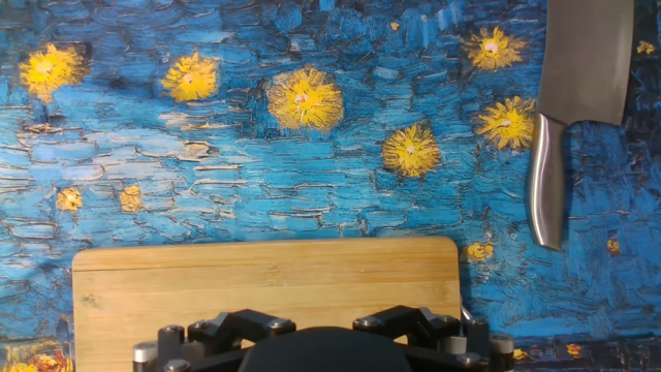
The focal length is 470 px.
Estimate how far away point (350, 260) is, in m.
0.411
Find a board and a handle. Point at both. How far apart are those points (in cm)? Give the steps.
Board: at (315, 282), depth ≈ 40.9 cm
Handle: at (544, 175), depth ≈ 41.5 cm
Gap in the image plane ≈ 22.4 cm
Depth gap = 41.5 − 40.9 = 0.6 cm
Straight-line distance = √(gap in the image plane² + depth gap²) = √(22.4² + 0.6²) = 22.4 cm
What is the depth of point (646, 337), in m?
0.430
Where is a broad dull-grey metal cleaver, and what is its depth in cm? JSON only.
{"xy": [589, 24], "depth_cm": 42.8}
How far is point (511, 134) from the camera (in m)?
0.429
